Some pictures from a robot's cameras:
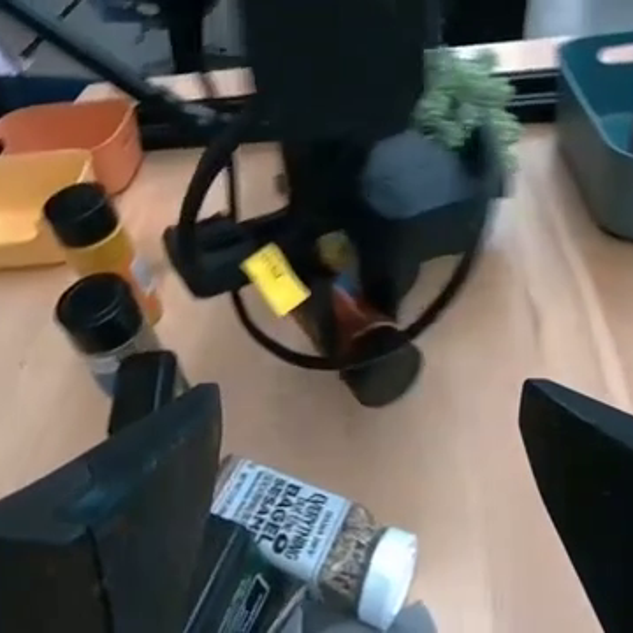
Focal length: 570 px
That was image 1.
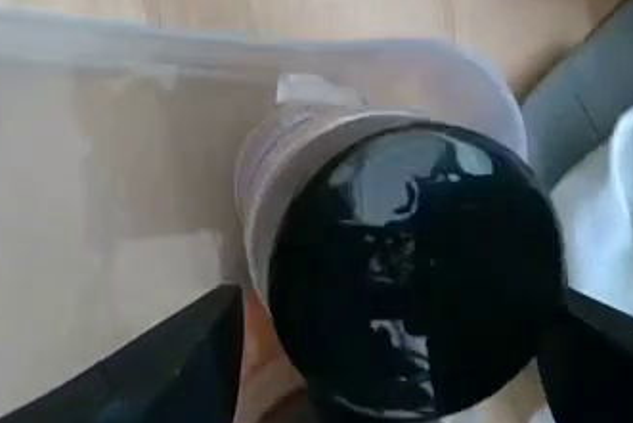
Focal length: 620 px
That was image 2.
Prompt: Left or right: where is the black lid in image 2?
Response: right

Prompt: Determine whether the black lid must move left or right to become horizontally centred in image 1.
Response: right

